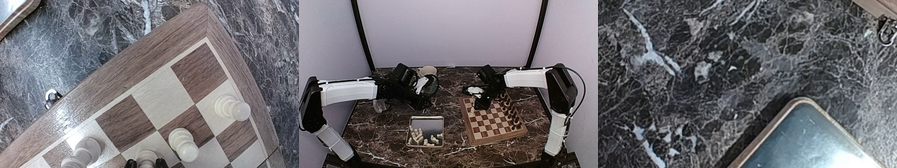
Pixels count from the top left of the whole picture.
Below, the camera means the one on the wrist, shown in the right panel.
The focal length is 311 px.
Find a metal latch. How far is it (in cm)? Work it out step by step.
Position in the image: (891, 31)
Edge pixels: (879, 19), (896, 39)
Apparent span = √((896 - 879)² + (39 - 19)²) = 26 px
Actual span ≈ 2.3 cm
Depth = focal length × actual span / apparent span = 311 × 2.3 / 26 = 27.5 cm
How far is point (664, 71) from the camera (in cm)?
21.9
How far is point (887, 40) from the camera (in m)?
0.255
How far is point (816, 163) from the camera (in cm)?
21.5
